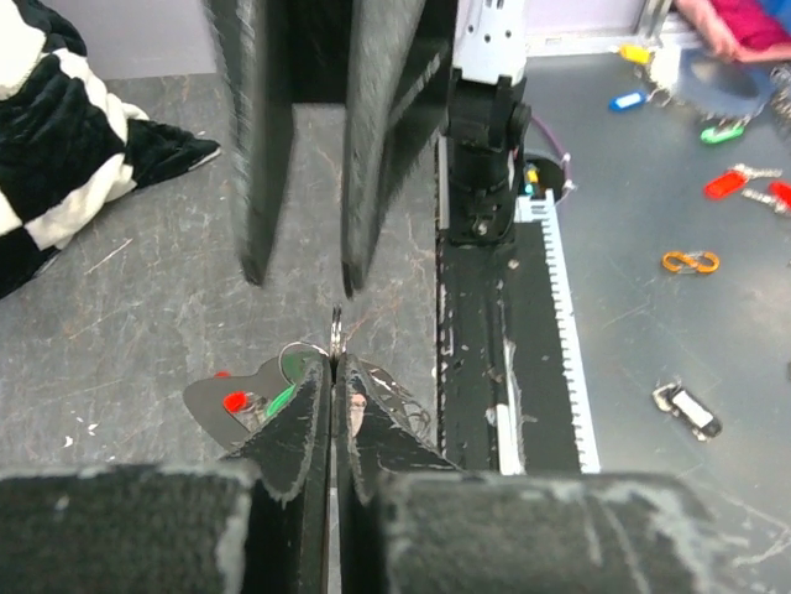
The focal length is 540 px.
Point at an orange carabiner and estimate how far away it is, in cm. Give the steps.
Pixel: (687, 262)
Edge pixels: (661, 262), (719, 262)
Span in pixels = 719 - 661 = 58 px
Real span ≈ 5.6 cm
Depth = focal length · real span / span in pixels = 540 · 5.6 / 58 = 52.1 cm
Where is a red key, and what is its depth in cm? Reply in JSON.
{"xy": [789, 197], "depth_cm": 56.2}
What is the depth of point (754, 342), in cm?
48.1
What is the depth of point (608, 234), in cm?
57.0
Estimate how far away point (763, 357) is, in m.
0.473
